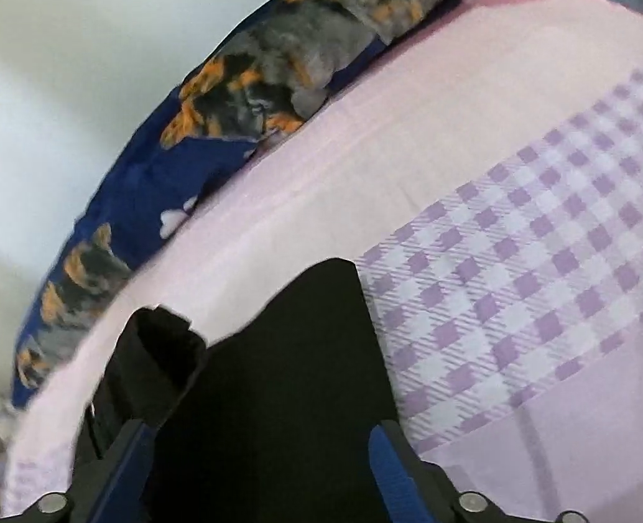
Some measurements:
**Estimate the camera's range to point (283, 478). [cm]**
17.9 cm

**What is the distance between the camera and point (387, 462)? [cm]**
9.3 cm

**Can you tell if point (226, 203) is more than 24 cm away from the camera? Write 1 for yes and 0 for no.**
1

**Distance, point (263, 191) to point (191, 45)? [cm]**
27.1 cm

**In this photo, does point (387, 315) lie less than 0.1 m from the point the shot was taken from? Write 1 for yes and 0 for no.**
0

